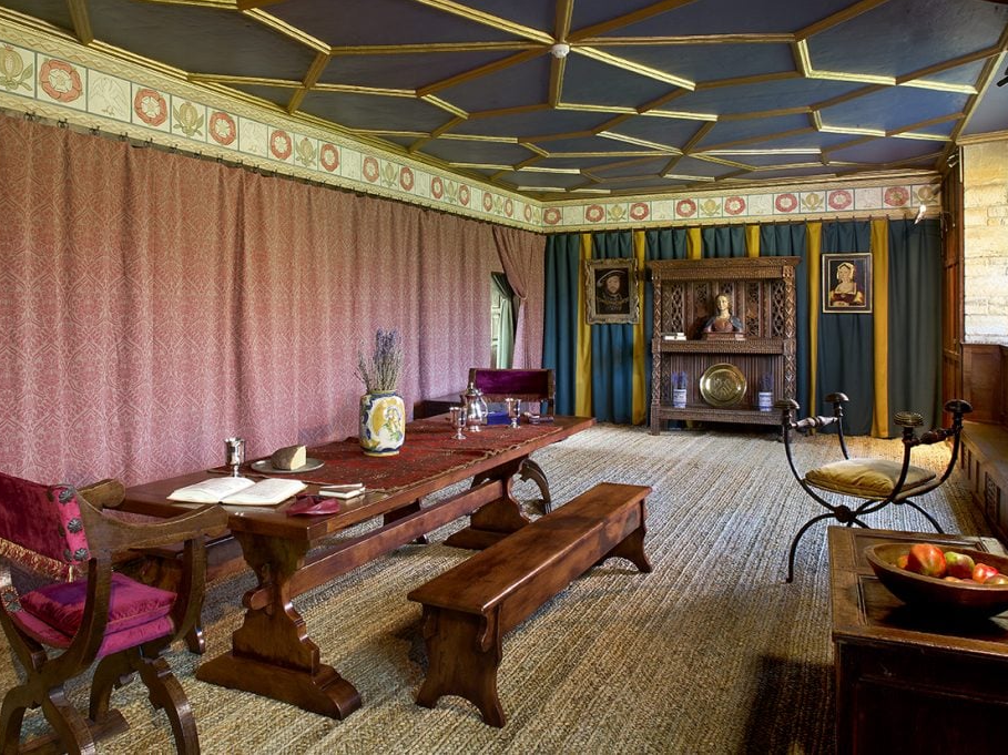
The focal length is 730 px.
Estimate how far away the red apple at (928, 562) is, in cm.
190.2
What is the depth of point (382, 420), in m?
3.148
